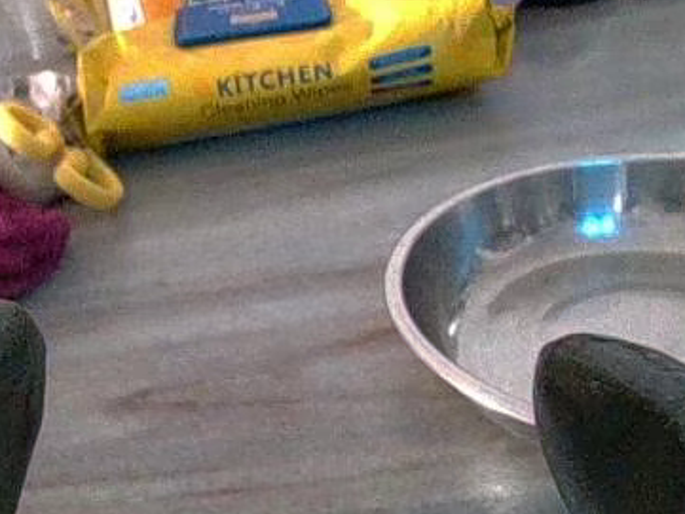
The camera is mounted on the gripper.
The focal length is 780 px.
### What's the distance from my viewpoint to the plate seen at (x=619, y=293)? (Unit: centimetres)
approximately 25.1 cm

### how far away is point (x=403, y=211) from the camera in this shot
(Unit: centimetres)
approximately 33.2 cm

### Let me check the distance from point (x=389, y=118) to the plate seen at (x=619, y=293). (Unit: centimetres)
approximately 21.5 cm

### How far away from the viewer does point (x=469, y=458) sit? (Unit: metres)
approximately 0.202 m

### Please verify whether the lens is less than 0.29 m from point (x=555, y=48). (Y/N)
N

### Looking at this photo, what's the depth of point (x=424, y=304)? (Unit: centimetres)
approximately 23.4 cm

